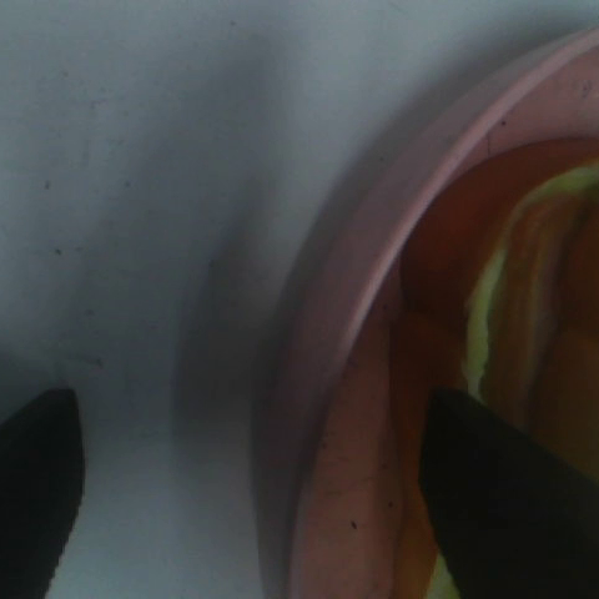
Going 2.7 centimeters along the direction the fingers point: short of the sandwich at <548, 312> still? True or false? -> false
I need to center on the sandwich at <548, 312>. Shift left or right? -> right
